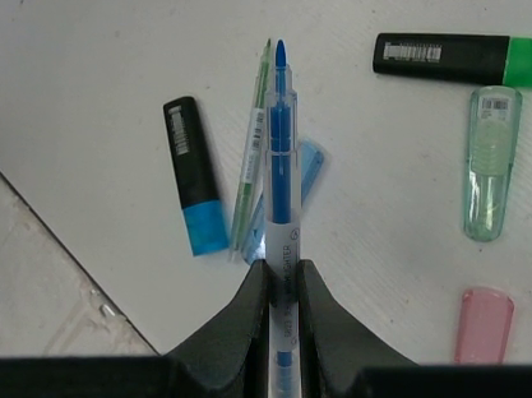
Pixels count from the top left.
1. Would a block dropped immediately to the image-right of the black-and-blue highlighter @ x=193, y=193 crowd the space between the black-and-blue highlighter @ x=193, y=193 and the thin blue pen @ x=281, y=132?
(A) yes
(B) no
(A) yes
2. First claim: the black-and-green highlighter @ x=472, y=59 is closer to the camera than the thin blue pen @ x=281, y=132. Second claim: the thin blue pen @ x=281, y=132 is closer to the camera than the black-and-green highlighter @ x=472, y=59. Which should be rejected, the second claim or the first claim?
(A) the second claim
(B) the first claim
(B) the first claim
3. If the camera swivels sideways, in which direction, left or right, does the black-and-green highlighter @ x=472, y=59 get centred before it is lost?
(A) left
(B) right
(B) right
4. If I add a logo on one half, which half makes it overlap the pink eraser, right or left?
(A) left
(B) right
(B) right
5. Suppose a bug flipped the camera feed horizontally. Would the thin green pen @ x=251, y=157 then show up to the right or left of the pink eraser?
(A) right
(B) left
(A) right
6. Laying a cloth over one half of the frame, right or left, which half leaves the black-and-green highlighter @ x=472, y=59 uncovered?
(A) left
(B) right
(A) left
